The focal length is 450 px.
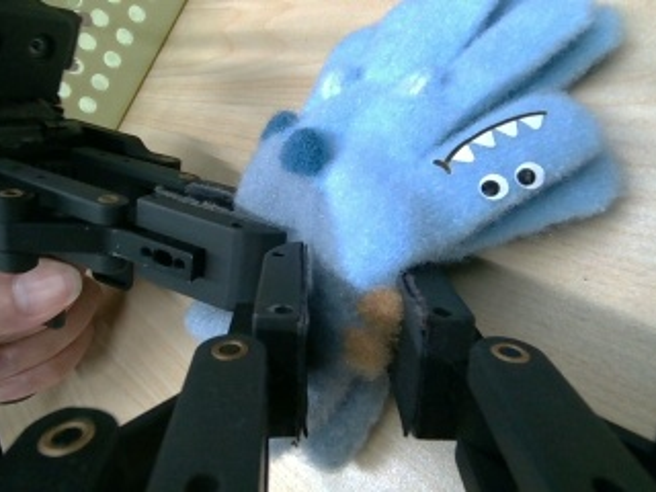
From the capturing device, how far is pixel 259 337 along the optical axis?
7.0cm

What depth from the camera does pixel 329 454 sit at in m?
0.108

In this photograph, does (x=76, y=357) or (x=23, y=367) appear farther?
(x=76, y=357)

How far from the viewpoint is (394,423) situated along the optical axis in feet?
0.356

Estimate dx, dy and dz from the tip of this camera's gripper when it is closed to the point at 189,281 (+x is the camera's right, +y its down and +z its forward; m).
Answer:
(-0.038, 0.003, 0.004)

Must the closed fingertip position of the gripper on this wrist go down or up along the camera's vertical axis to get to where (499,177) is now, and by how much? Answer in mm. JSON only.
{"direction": "up", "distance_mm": 21}

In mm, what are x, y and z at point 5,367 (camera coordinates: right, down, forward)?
(-117, 44, 153)

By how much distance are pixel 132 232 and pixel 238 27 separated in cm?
14.7

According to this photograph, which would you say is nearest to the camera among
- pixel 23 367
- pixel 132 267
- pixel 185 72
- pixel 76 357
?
pixel 132 267

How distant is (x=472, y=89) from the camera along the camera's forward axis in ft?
0.352

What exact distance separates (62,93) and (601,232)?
0.261 metres

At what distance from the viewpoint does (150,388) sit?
167mm

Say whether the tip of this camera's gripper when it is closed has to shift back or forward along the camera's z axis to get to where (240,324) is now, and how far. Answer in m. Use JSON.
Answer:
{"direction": "back", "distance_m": 0.031}

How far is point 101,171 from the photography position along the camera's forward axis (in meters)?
0.150

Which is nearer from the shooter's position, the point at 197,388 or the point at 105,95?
the point at 197,388

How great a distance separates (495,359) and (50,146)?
0.505 ft

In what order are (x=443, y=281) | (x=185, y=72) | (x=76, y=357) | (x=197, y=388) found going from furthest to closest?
1. (x=185, y=72)
2. (x=76, y=357)
3. (x=443, y=281)
4. (x=197, y=388)

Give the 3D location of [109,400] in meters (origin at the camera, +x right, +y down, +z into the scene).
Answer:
(-0.091, 0.065, 0.180)

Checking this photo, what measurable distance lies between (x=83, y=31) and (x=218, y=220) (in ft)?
0.633

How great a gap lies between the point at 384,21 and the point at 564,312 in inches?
3.58

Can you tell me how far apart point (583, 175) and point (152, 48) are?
0.833 ft

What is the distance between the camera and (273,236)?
0.117 metres

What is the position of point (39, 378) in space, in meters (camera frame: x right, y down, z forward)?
(-0.112, 0.051, 0.165)

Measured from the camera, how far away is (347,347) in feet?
0.324

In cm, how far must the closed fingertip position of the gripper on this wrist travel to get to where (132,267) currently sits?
6.2

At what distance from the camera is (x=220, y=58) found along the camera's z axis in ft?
0.722

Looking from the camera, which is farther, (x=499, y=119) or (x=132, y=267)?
(x=132, y=267)
